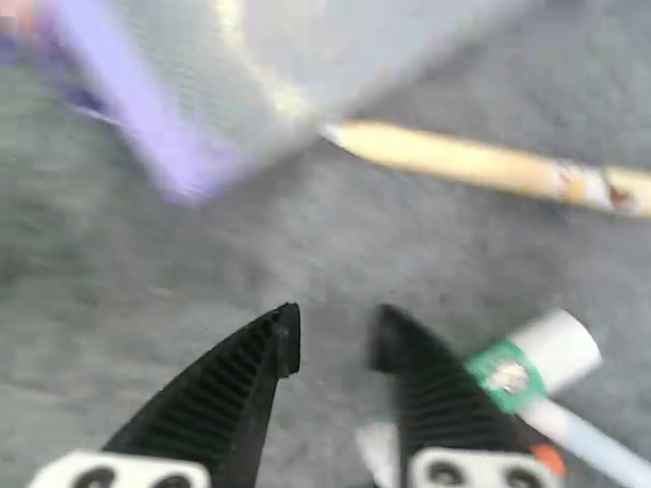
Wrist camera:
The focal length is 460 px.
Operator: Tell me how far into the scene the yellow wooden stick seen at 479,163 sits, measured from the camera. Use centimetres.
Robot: Roughly 14.6 centimetres from the viewpoint.
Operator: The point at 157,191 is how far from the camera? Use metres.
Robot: It's 0.135 metres away.
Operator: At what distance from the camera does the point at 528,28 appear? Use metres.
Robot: 0.145 metres, roughly.
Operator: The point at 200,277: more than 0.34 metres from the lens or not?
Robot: no
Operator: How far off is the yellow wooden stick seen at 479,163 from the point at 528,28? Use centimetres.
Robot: Roughly 4.5 centimetres.
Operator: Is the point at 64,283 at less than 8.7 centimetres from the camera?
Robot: no
